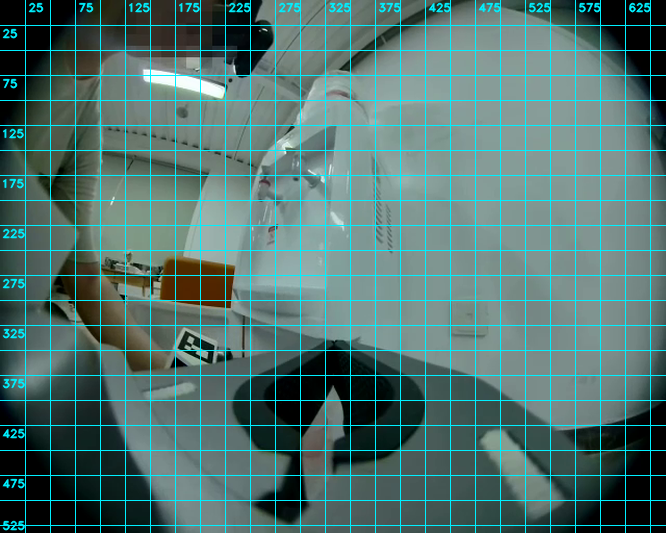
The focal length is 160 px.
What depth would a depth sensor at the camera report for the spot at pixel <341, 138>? ~21.7 centimeters
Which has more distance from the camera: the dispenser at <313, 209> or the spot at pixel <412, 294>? the spot at pixel <412, 294>
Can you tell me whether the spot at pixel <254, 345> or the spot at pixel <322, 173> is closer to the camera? the spot at pixel <322, 173>
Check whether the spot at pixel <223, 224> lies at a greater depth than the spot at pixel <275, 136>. yes
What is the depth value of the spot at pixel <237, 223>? ~254.2 centimeters
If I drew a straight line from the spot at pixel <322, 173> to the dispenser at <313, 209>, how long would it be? ~7.8 centimeters
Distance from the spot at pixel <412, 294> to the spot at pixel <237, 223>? ~302.6 centimeters
